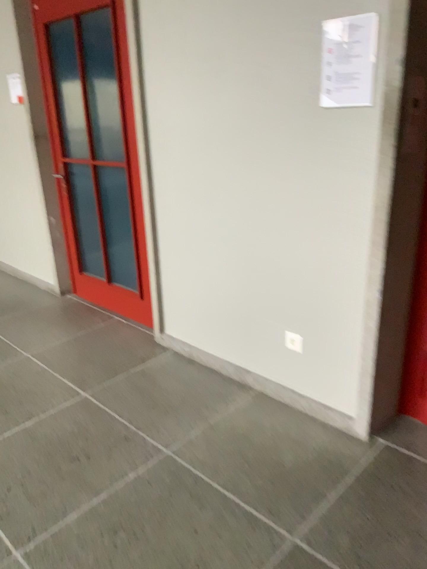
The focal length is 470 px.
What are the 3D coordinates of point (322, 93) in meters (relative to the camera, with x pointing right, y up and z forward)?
(0.43, 0.72, 1.84)

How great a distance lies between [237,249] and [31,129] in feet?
7.25

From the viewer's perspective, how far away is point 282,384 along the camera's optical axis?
2.42 m

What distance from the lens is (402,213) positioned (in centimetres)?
181

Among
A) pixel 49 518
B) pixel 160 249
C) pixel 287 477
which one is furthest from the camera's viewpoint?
pixel 160 249

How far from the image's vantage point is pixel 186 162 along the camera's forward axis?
2494 mm

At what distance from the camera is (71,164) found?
345 cm

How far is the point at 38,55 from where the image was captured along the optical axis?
3.24m

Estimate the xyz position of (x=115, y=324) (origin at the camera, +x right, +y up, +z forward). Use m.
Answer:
(-0.69, -0.33, 3.34)

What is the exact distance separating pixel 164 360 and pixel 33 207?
198cm

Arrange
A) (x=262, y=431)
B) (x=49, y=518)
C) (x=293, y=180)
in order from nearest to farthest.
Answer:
(x=49, y=518), (x=293, y=180), (x=262, y=431)

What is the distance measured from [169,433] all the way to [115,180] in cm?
166

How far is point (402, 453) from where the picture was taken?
202cm

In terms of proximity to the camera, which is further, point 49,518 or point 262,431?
point 262,431

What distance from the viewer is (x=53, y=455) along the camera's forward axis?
2090mm

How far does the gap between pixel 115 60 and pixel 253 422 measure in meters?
2.15

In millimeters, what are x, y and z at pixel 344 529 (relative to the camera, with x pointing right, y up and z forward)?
(469, -890, 1670)

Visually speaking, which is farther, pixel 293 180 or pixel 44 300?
pixel 44 300

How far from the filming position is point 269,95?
2021 millimetres

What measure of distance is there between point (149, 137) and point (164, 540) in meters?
1.98

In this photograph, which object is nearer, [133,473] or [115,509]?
[115,509]

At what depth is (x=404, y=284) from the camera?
1934mm

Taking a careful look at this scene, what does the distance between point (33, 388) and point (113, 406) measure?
1.68 feet
